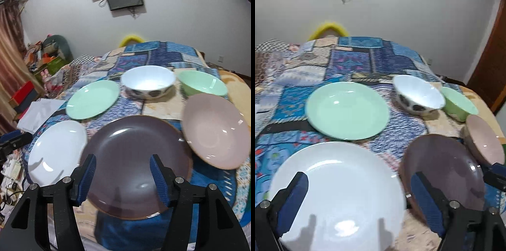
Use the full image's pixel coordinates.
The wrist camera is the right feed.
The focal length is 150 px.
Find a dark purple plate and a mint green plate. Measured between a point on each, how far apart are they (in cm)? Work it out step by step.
Dark purple plate: pixel (444, 176), depth ≈ 23.4 cm
Mint green plate: pixel (347, 109), depth ≈ 33.0 cm
Difference in the image plane ≈ 22.4 cm
Depth difference = 33.0 - 23.4 = 9.6 cm
Distance = √(difference in the image plane² + depth difference²) = √(22.4² + 9.6²) = 24.4 cm
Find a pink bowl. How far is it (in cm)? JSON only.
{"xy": [484, 142], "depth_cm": 30.9}
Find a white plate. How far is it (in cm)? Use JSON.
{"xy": [340, 200], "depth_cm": 19.9}
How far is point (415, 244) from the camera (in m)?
0.16
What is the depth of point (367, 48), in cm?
70.5
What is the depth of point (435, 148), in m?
0.27
